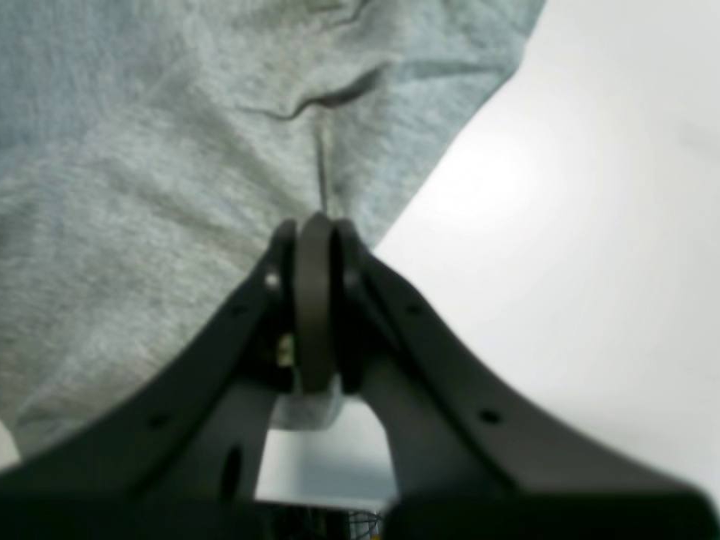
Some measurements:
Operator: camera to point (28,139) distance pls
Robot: 6 inches
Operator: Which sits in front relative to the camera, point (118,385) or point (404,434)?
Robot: point (404,434)
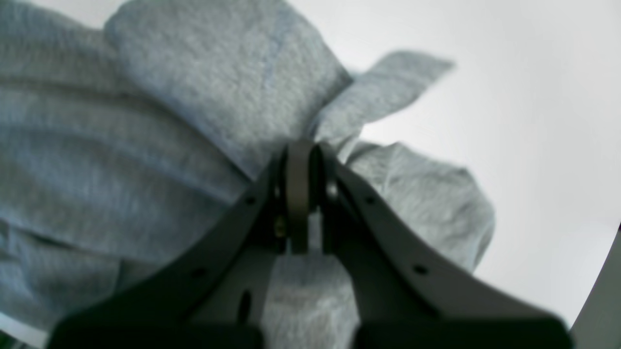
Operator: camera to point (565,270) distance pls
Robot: 8 inches
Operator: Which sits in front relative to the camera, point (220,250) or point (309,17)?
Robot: point (220,250)
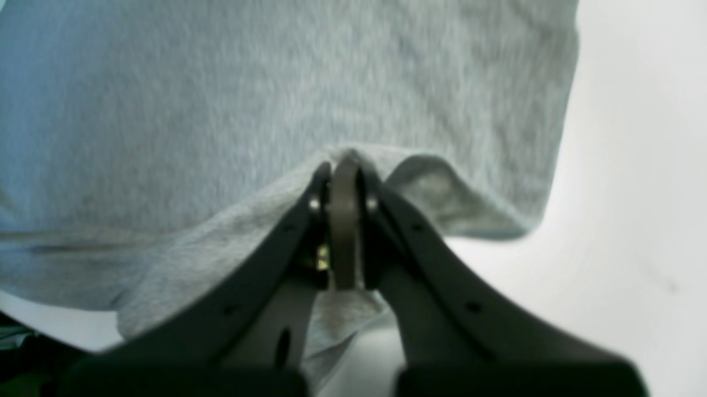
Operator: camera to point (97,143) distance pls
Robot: 10 inches
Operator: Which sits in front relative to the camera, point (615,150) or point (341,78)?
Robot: point (615,150)
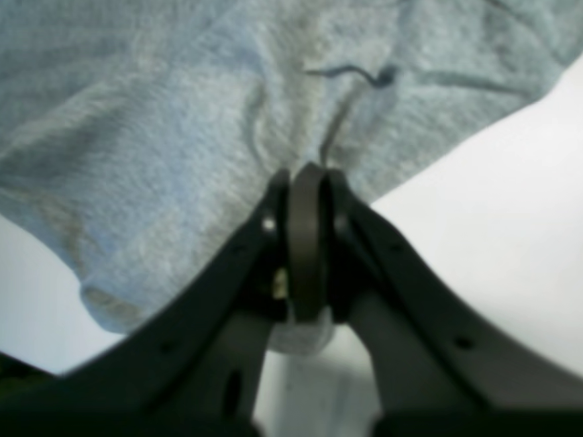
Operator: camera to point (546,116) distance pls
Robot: 4 inches
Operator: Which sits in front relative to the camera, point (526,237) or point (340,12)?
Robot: point (526,237)
